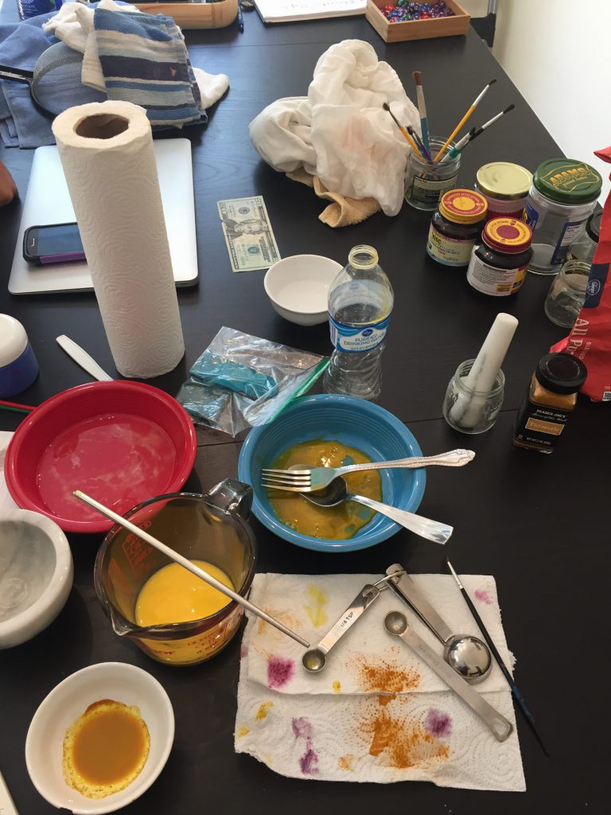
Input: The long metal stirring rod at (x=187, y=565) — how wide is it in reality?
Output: Approximately 0.6 cm.
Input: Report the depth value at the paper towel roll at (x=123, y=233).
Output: Approximately 88.6 cm.
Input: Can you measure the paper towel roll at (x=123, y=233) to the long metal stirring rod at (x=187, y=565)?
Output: Approximately 34.0 cm.
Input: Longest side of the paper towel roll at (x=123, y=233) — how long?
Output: Approximately 26.2 cm.
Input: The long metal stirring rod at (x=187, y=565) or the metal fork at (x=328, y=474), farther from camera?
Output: The metal fork.
